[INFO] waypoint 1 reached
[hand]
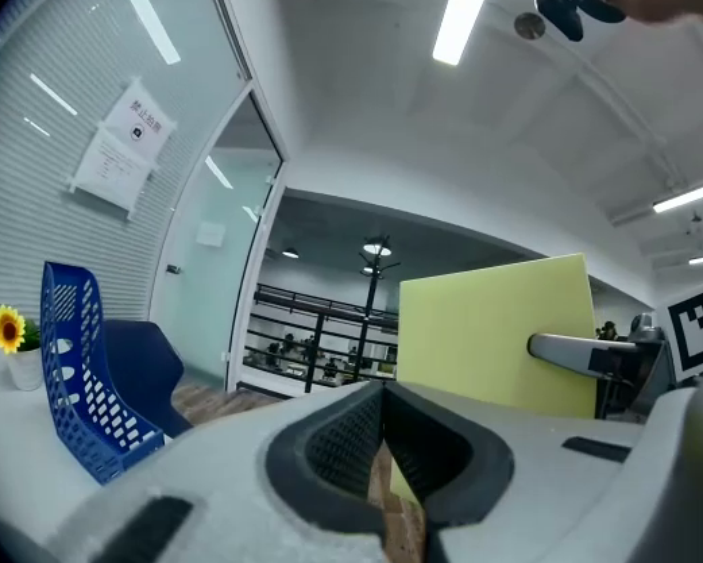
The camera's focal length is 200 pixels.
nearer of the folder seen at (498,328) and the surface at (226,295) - The folder seen at (498,328)
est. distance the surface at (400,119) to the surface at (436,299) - 2.9 m
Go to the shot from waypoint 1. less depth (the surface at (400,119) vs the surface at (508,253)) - The surface at (400,119)
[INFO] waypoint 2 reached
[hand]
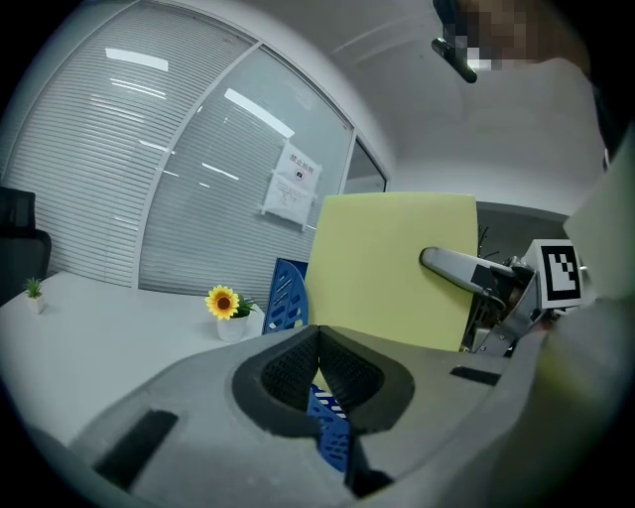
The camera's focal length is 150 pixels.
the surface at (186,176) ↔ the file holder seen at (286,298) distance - 0.7 m
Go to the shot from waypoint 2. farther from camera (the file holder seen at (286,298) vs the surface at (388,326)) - The file holder seen at (286,298)
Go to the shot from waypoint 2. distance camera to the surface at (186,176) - 0.5 m
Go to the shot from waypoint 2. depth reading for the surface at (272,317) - 0.3 m
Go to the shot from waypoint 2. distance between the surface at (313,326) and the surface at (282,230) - 0.9 m
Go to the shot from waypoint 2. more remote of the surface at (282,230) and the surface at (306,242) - The surface at (306,242)
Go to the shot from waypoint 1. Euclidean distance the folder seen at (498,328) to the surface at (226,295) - 1.9 m
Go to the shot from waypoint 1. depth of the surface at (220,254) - 1.5 m
